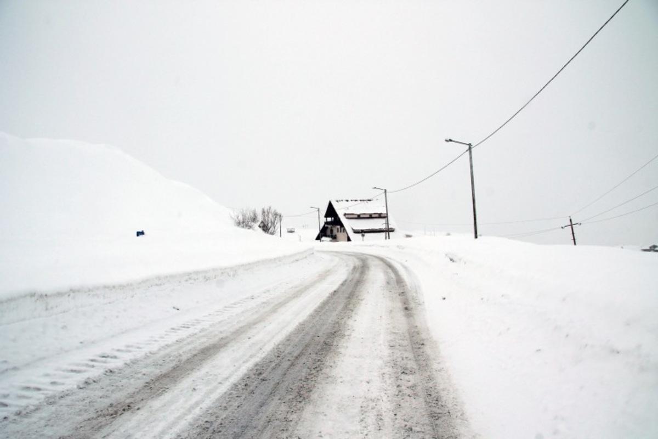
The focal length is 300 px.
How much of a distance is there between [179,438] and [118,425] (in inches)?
26.9

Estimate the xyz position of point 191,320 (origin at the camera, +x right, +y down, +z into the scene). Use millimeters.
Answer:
(-2821, 2067, 6168)

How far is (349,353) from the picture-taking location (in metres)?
4.33

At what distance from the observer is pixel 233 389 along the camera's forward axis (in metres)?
3.34

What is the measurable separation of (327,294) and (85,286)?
5.48 meters

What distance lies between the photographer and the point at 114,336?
17.1 feet

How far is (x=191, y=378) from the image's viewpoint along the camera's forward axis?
3619 millimetres

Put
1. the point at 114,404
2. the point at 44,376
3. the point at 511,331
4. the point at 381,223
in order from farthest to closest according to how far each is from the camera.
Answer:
the point at 381,223, the point at 511,331, the point at 44,376, the point at 114,404

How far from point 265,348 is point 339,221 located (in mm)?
51664

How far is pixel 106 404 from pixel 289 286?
7.03 m

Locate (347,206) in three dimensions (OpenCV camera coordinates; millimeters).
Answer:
(3548, -2489, 58000)

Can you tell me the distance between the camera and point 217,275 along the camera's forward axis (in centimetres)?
976

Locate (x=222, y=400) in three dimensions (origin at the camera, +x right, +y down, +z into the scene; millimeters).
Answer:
(-1100, 1879, 3113)

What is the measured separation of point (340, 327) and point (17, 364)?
462 cm

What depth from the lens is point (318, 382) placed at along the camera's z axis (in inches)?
138

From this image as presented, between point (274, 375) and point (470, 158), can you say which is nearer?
point (274, 375)

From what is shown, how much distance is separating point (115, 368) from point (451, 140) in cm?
1910

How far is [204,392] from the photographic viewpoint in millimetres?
3277

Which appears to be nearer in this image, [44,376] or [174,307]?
[44,376]

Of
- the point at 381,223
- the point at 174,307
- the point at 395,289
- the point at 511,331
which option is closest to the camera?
the point at 511,331

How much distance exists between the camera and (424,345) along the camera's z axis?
4.66 meters

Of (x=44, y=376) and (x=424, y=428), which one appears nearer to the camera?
(x=424, y=428)

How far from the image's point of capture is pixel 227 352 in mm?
4430
